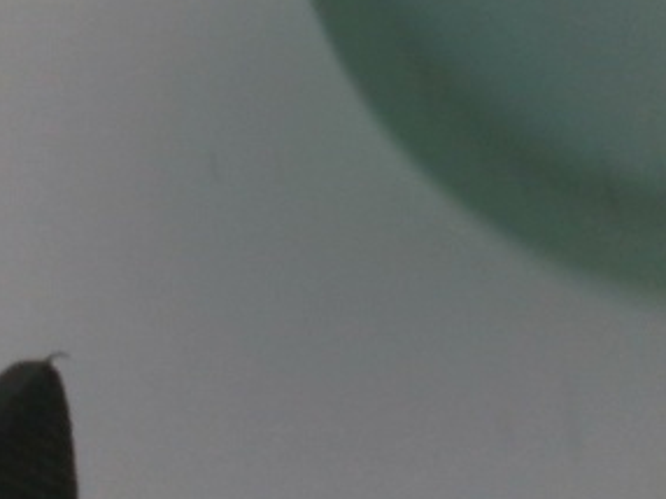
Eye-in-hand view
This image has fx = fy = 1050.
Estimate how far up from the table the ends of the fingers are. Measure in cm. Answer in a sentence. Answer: I'd estimate 10.7 centimetres.
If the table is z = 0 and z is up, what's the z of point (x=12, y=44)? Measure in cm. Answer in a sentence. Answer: It's 0.0 centimetres up.
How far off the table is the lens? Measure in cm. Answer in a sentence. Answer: It's 22.6 centimetres up.
